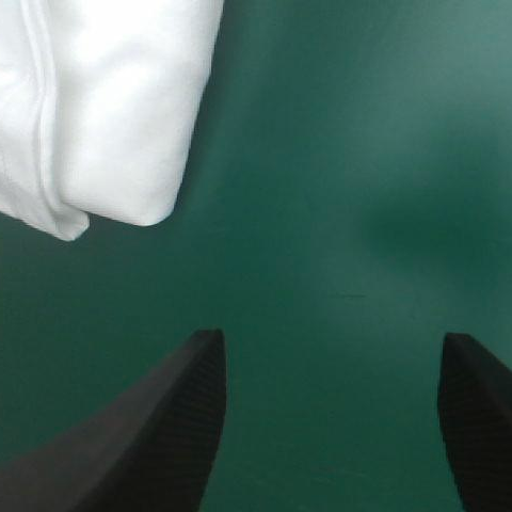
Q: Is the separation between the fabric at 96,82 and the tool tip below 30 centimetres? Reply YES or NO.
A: YES.
